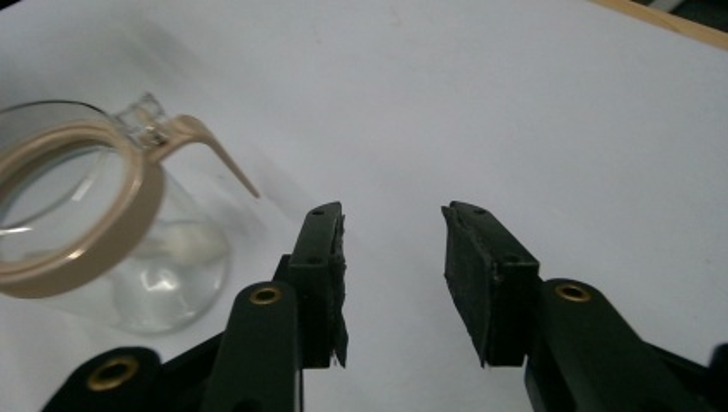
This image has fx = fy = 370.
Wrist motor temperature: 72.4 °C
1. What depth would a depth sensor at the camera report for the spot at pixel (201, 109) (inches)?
11.7 inches.
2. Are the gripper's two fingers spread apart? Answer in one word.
Yes
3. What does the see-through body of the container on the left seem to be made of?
Clear glass or plastic
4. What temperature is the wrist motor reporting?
72.4 °C
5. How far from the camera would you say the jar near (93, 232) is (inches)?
5.4 inches.
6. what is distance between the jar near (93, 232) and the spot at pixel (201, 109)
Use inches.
7.3 inches.
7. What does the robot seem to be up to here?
It seems to be getting ready to pick up or handle the container on the table.
